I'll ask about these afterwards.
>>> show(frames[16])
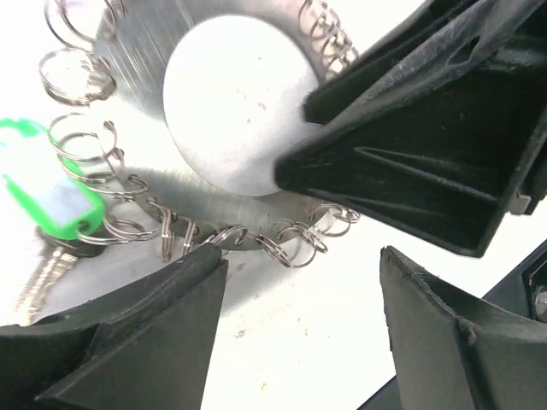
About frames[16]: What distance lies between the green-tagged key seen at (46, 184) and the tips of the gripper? 0.098 m.
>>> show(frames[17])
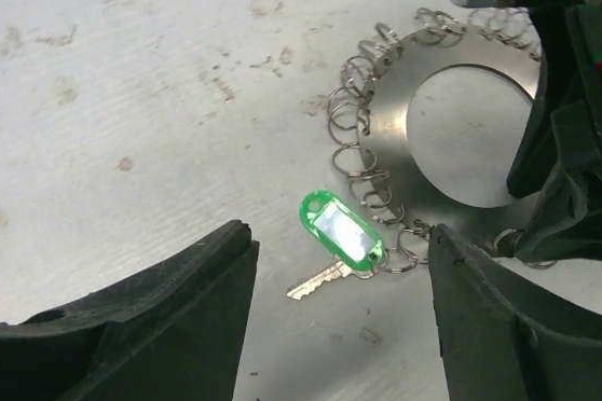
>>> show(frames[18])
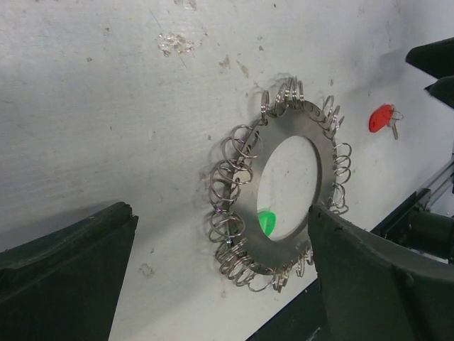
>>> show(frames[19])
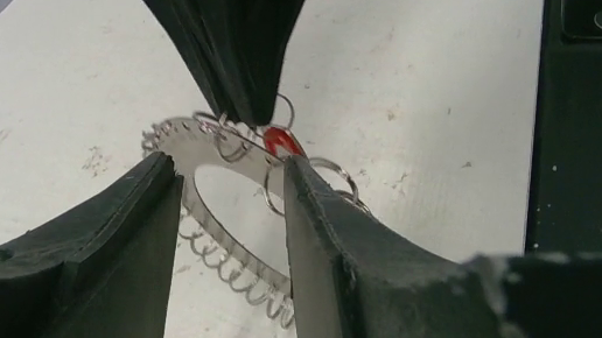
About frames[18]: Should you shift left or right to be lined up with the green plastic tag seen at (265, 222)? Right.
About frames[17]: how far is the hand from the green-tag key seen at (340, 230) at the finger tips 0.088 m.
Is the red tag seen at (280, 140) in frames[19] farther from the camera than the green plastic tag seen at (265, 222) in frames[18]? No.
